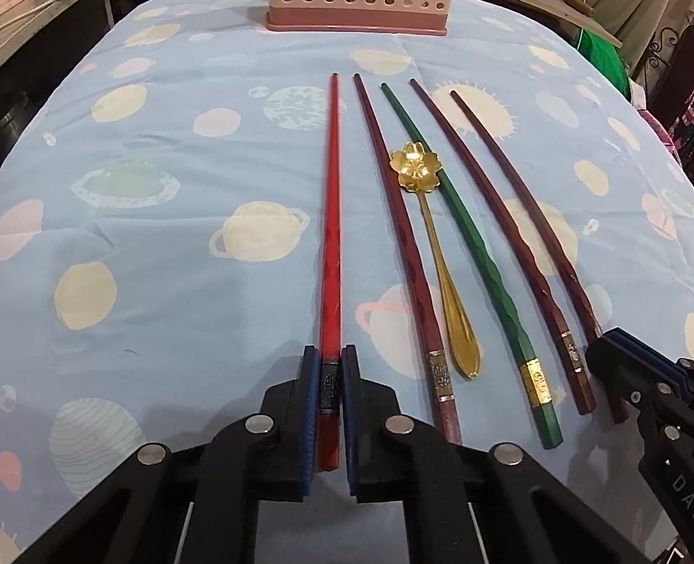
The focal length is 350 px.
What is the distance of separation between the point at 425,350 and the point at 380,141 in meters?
0.118

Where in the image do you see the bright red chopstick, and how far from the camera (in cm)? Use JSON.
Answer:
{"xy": [331, 212], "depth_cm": 16.0}

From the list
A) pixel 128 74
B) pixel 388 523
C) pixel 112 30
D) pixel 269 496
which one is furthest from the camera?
pixel 112 30

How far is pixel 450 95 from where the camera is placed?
0.224 metres

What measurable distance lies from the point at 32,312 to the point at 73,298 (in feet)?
0.088

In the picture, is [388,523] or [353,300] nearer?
[388,523]

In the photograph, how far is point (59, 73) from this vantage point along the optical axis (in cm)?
36.0

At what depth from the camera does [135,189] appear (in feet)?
0.514

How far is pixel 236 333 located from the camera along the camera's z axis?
0.427 ft

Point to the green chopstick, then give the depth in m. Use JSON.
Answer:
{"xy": [483, 260], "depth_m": 0.155}

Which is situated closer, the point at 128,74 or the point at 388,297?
the point at 388,297

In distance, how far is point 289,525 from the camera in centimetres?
10.0

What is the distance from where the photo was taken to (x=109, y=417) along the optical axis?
106mm

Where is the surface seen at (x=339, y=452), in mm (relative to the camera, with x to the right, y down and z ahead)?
(-2, 59, 112)

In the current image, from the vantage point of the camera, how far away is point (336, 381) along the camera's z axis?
118 millimetres

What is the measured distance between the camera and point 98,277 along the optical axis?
0.132 metres

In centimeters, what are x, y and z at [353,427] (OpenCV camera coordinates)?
(0.2, 3.5, 8.0)

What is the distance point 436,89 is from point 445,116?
3.3 centimetres

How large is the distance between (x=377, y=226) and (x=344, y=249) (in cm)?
2.1

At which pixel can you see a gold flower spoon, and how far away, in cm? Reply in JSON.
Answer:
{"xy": [429, 230], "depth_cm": 16.3}
